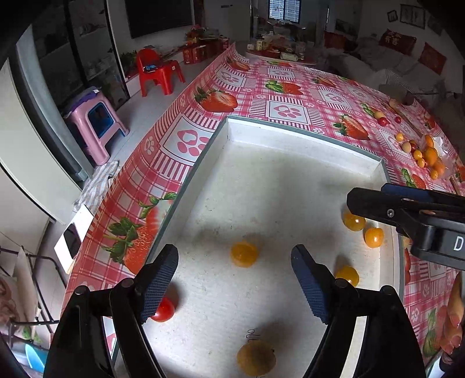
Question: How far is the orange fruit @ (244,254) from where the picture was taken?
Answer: 12.9 centimetres

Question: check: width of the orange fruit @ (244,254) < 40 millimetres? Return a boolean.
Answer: true

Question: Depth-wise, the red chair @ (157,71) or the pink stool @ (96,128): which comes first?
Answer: the pink stool

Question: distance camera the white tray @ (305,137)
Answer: 19.2 centimetres

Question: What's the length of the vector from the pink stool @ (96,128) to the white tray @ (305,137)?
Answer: 132.2 centimetres

